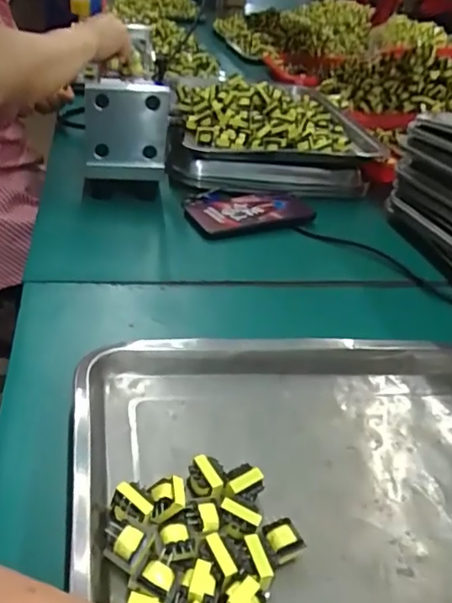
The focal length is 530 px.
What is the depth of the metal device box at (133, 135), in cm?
65.6
